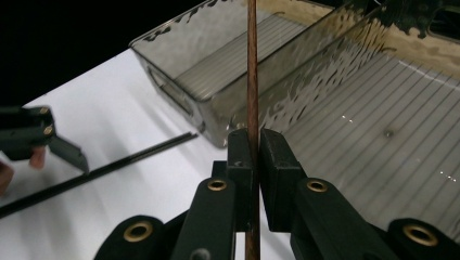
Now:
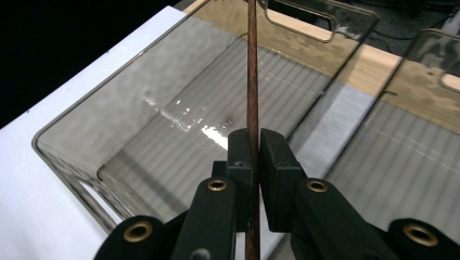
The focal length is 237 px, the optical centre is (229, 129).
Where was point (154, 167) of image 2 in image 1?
[198, 87]
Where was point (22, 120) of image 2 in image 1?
[111, 61]
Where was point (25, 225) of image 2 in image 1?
[108, 115]
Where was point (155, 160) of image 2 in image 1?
[199, 84]
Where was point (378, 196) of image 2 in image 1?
[364, 109]
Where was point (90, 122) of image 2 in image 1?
[162, 46]
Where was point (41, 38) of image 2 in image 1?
[129, 16]
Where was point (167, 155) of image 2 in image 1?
[208, 81]
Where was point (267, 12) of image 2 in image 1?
out of view
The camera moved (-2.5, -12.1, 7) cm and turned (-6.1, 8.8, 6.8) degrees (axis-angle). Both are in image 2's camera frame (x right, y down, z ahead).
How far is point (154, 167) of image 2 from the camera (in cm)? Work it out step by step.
In image 1: (198, 87)
Lens distortion: small
Corrected for the turn = (198, 87) rotated by (6.1, -8.8, -6.8) degrees = (152, 65)
Disparity in y = 65 - 167 = -102 px
Pixels from centre = 65 - 129 = -64 px
Depth = (focal length * move down - pixels from centre * move ahead) / disparity = (237 * (-12.1) - (-64) * 7) / (-102) = (-2867.7 - (-448)) / (-102) = -2419.7 / (-102) = 23.7 cm
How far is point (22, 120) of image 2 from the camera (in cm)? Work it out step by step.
In image 1: (111, 61)
Lens distortion: small
Corrected for the turn = (111, 61) rotated by (6.1, -8.8, -6.8) degrees = (46, 43)
Disparity in y = 43 - 120 = -77 px
Pixels from centre = 43 - 129 = -86 px
Depth = (focal length * move down - pixels from centre * move ahead) / disparity = (237 * (-12.1) - (-86) * 7) / (-77) = (-2867.7 - (-602)) / (-77) = -2265.7 / (-77) = 29.4 cm
